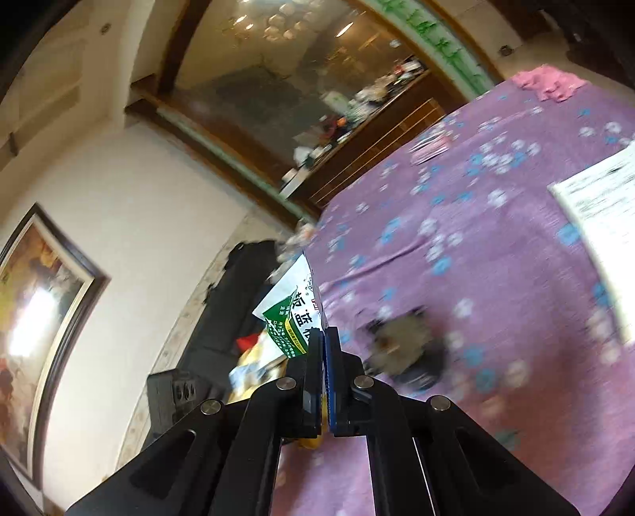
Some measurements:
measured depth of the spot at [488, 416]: 0.4 feet
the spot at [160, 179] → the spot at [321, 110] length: 4.3 feet
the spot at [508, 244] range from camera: 0.6 feet
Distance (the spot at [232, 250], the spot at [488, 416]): 5.7 feet
